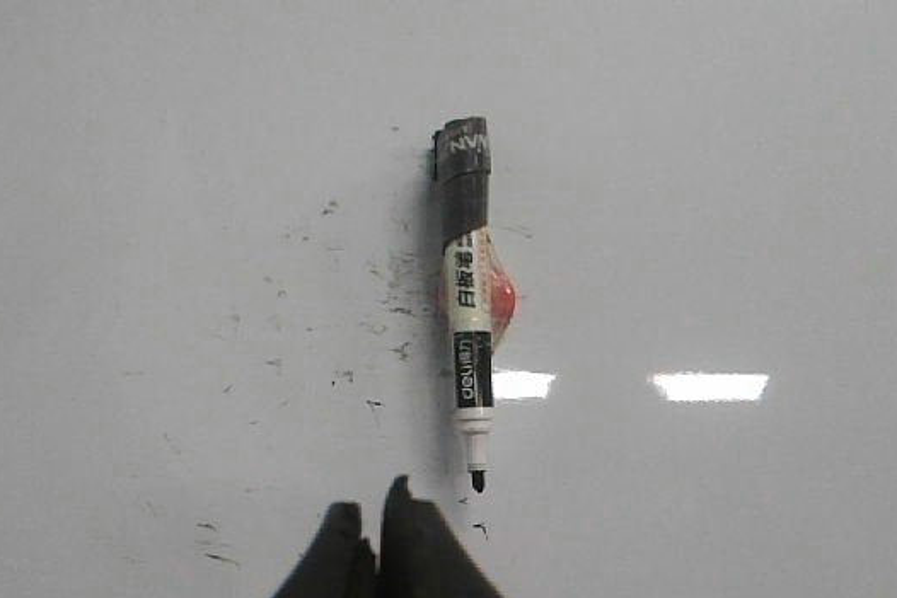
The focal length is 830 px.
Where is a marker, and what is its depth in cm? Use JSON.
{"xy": [462, 154], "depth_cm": 30.7}
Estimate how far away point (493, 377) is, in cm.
32.8
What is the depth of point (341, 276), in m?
0.33
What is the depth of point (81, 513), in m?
0.33
